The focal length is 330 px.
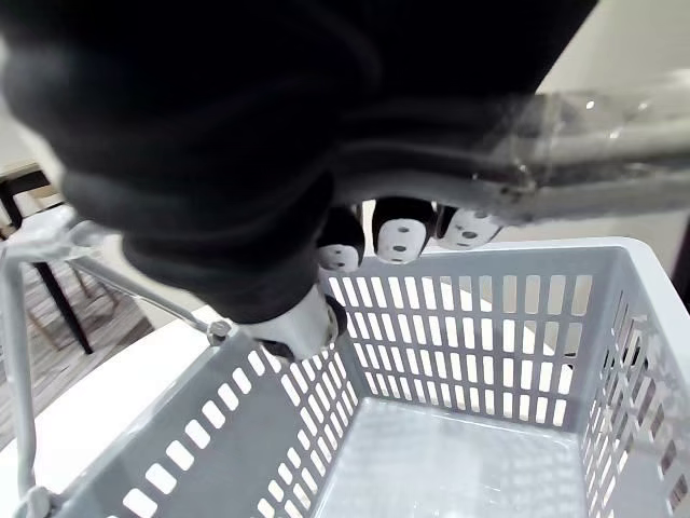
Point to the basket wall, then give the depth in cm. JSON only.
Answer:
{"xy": [485, 314], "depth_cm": 27.0}

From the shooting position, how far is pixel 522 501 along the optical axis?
28.6 cm

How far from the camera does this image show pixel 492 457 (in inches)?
12.65

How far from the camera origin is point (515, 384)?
0.963ft

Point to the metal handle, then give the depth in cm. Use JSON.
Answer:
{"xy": [561, 162], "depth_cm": 6.3}

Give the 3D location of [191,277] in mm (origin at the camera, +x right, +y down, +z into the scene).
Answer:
(-32, 1, 72)

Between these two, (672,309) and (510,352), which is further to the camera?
(510,352)

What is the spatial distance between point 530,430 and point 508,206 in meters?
0.337

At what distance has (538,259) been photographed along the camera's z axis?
0.239 metres

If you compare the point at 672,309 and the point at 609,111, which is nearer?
the point at 609,111

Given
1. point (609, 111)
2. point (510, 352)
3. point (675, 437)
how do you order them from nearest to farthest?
point (609, 111) → point (675, 437) → point (510, 352)

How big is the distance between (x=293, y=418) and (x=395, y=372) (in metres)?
0.124

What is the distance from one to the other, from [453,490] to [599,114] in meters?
0.346

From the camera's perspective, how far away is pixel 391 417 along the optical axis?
0.378m

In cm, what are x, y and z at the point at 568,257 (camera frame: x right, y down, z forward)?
(15.8, -1.0, 22.1)

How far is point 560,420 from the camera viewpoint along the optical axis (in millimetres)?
306

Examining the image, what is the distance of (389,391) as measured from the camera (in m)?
0.380

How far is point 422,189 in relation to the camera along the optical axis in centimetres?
7.7

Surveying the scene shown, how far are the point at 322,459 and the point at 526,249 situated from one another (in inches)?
10.92
